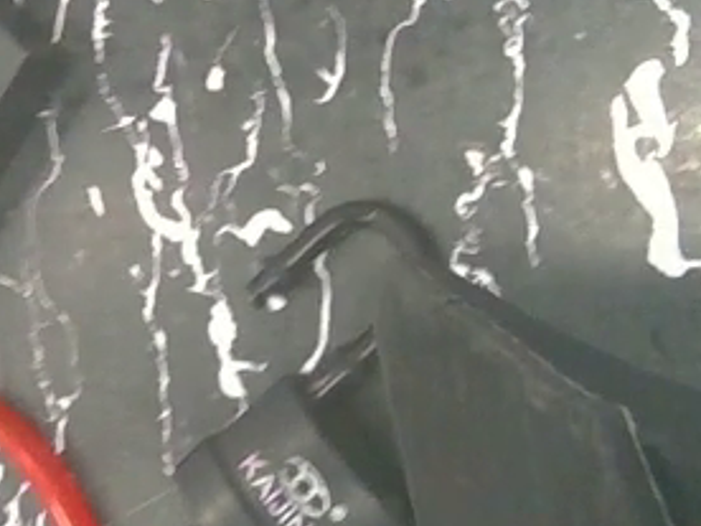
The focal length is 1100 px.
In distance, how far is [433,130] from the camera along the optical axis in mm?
315

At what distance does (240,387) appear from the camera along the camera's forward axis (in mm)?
344

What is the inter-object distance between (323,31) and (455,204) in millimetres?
63

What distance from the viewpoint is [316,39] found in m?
0.327

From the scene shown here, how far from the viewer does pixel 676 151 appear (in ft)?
0.960

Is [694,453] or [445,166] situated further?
[445,166]

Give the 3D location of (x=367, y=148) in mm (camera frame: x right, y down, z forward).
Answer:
(4, -33, 323)

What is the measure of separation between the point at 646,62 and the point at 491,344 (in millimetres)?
197

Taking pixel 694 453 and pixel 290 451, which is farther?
pixel 290 451

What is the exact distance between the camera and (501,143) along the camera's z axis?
0.309 m

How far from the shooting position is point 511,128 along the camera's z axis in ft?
1.007

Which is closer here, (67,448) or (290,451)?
(290,451)

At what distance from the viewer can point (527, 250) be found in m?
0.308

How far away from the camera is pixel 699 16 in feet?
0.945

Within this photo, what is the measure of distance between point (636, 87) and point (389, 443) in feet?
0.379

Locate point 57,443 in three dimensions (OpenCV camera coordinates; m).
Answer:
(-0.100, 0.062, 0.373)

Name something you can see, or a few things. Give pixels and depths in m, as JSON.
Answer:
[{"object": "padlock", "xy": [288, 494], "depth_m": 0.310}]

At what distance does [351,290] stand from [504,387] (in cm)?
21.6
